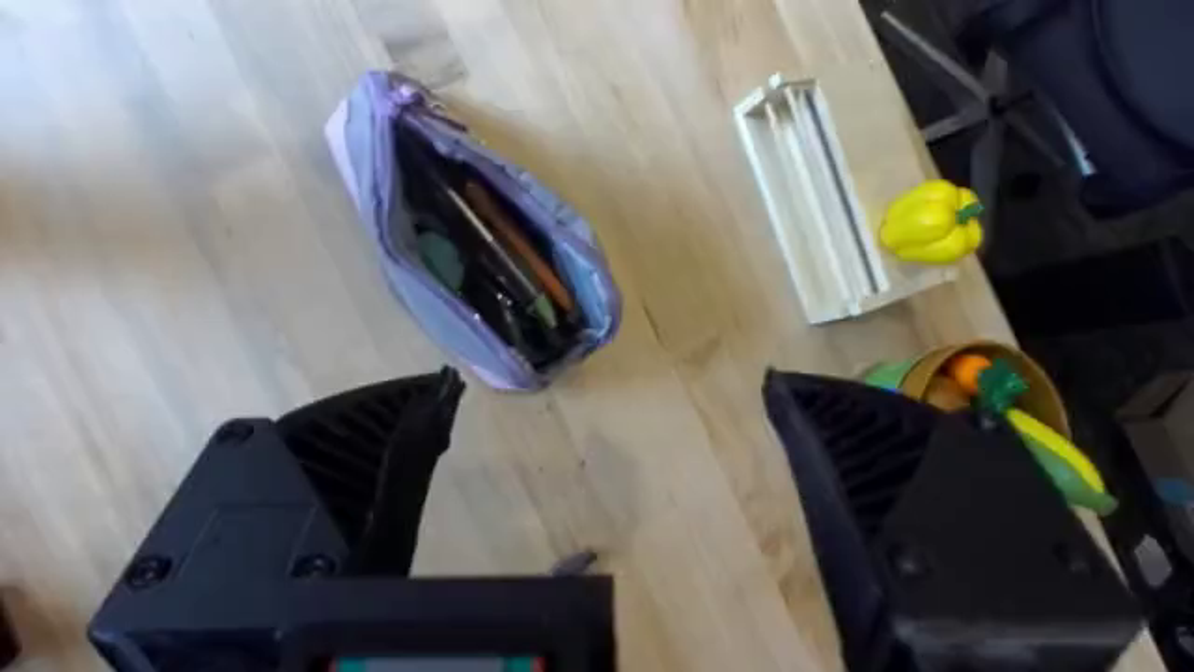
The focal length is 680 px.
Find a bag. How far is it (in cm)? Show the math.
Position in the image: (474, 236)
Opposite edges: (338, 110), (584, 355)
Size in the image = sqrt((584 - 338)^2 + (355 - 110)^2) = 347 px
Physical size: about 20.8 cm
Depth = focal length * physical size / size in the image = 680 * 20.8 / 347 = 40.8 cm
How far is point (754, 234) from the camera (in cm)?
54.1
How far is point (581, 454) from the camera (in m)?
0.472
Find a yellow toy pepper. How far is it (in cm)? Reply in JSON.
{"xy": [931, 221], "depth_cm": 46.8}
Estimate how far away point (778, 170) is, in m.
0.543
